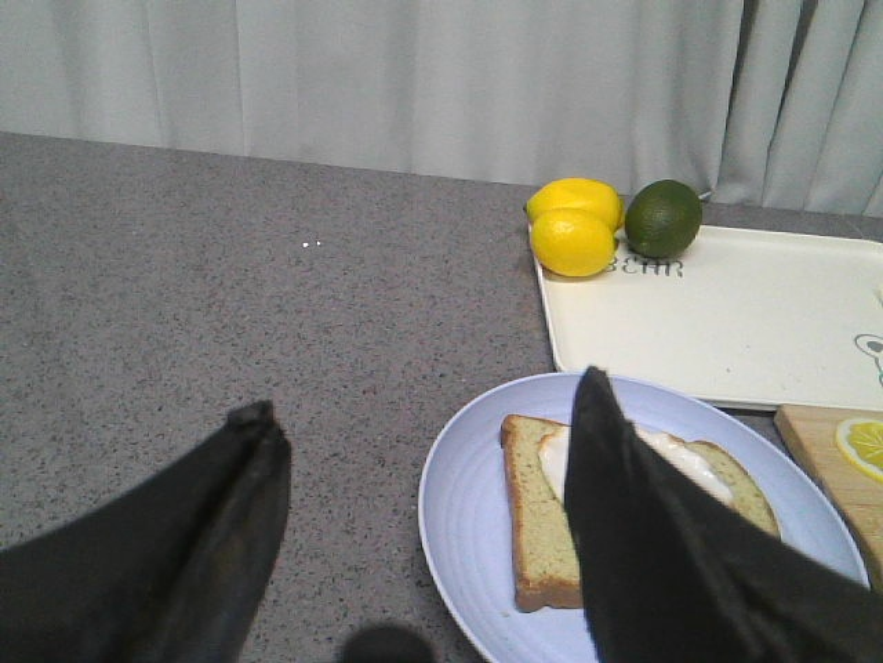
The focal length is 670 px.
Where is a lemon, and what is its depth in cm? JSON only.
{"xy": [571, 242], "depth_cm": 56.6}
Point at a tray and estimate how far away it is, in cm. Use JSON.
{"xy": [762, 321], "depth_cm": 56.9}
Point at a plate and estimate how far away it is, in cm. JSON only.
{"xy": [461, 503], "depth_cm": 37.2}
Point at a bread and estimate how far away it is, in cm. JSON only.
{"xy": [544, 555], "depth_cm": 33.8}
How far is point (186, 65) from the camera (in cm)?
71.1
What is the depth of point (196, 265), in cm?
57.4
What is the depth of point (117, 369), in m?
0.458
